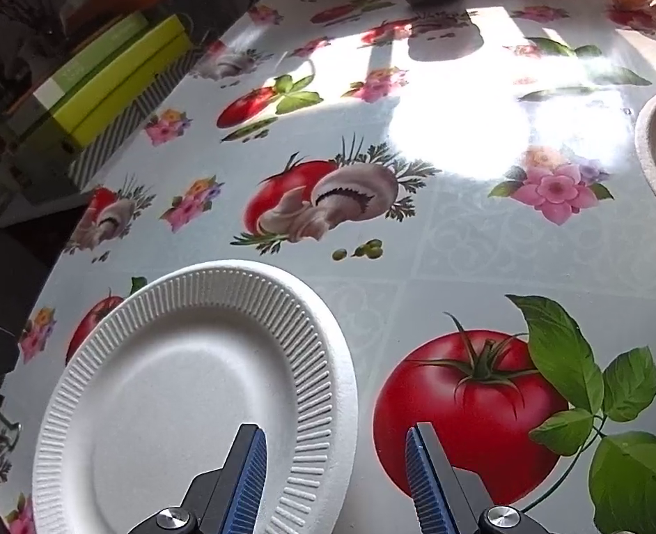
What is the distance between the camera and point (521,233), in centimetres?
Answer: Roughly 17.3 cm from the viewpoint.
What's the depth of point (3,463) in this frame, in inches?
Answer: Looks like 9.1 in.
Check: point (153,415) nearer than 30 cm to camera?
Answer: Yes.
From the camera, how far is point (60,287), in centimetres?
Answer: 33.6 cm from the camera.
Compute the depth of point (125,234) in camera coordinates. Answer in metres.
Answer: I'd estimate 0.337 m.
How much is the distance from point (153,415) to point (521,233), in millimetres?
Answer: Just about 184 mm.
